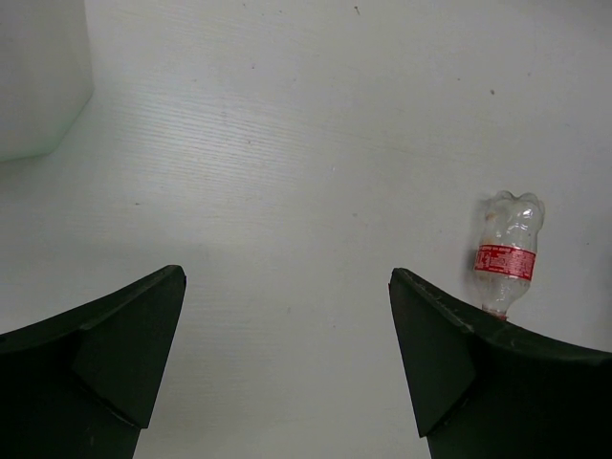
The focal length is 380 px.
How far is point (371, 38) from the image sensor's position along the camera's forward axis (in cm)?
40.6

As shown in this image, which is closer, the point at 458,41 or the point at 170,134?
the point at 170,134

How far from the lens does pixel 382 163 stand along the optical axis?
41.0 centimetres

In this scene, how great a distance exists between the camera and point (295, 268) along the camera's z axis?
0.373m

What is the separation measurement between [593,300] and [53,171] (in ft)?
2.250

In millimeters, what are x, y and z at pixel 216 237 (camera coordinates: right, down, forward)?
(-76, 4, 346)

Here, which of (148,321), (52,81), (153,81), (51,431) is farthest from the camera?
(153,81)

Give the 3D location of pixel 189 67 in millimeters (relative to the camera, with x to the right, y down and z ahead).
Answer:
(-98, -150, 337)

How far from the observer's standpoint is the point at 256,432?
14.12 inches

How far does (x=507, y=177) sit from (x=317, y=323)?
31.2 cm

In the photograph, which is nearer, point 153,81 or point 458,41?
point 153,81

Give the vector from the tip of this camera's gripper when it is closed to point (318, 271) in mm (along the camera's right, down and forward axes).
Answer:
(26, 22, 233)

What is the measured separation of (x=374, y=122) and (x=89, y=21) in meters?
0.280

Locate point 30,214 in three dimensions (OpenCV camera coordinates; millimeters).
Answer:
(-212, -15, 293)

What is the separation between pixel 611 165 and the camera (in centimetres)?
55.4

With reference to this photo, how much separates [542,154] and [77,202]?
1.814 feet

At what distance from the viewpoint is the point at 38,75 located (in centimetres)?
21.3

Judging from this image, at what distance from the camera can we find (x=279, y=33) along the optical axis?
0.368 meters

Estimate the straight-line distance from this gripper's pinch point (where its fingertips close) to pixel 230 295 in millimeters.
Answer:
213

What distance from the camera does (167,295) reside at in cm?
13.3

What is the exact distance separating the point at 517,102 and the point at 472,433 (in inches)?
20.49

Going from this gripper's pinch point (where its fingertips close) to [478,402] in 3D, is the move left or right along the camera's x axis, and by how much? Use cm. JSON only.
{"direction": "right", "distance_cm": 4.2}

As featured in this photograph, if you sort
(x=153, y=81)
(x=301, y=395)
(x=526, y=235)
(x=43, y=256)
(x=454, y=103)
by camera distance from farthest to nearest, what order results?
(x=454, y=103), (x=526, y=235), (x=301, y=395), (x=153, y=81), (x=43, y=256)

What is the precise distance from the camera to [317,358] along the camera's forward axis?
1.252ft

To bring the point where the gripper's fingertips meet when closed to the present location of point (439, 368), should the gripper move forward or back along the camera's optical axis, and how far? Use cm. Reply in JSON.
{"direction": "back", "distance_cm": 5.3}

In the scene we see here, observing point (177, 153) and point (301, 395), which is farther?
point (301, 395)

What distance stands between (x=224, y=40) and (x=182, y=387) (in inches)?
12.62
